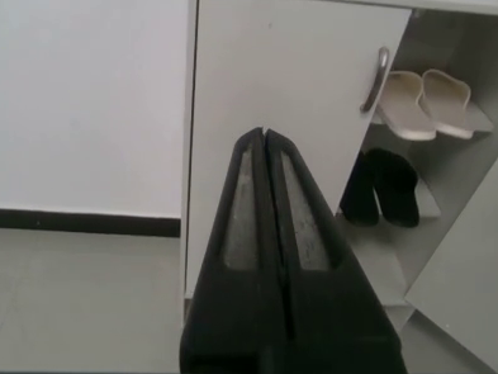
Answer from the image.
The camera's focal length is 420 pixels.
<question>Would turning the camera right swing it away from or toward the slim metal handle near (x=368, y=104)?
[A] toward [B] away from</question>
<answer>A</answer>
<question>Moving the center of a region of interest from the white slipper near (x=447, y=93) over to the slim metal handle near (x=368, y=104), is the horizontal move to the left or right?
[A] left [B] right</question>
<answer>A</answer>
